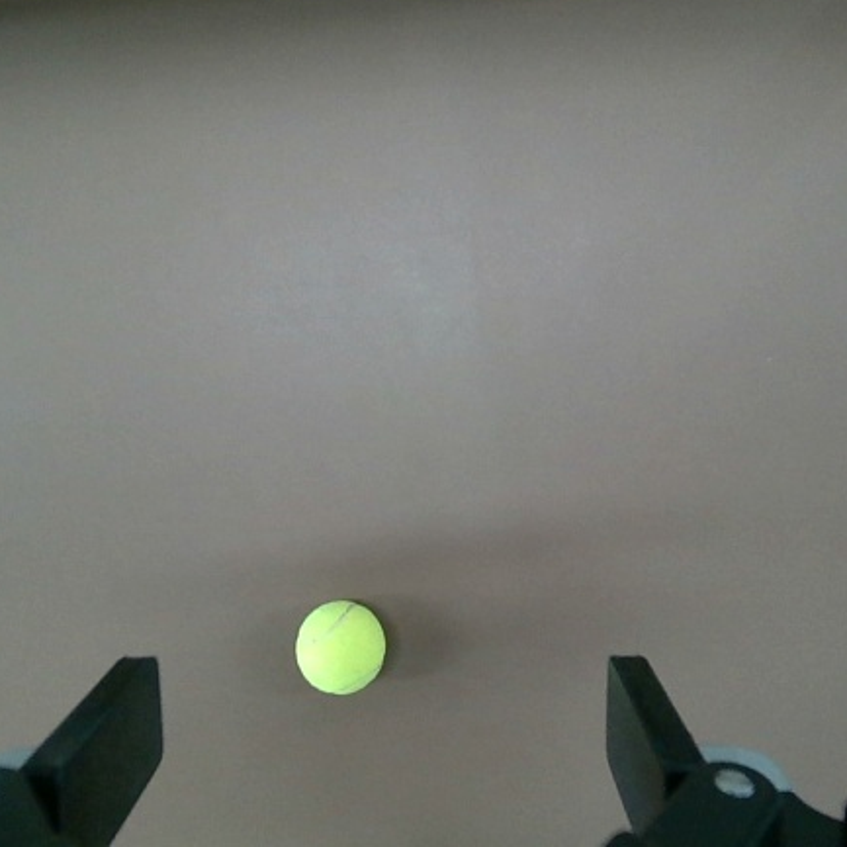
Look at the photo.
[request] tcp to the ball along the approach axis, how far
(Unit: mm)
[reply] Approximately 372 millimetres
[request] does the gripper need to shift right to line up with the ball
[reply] No
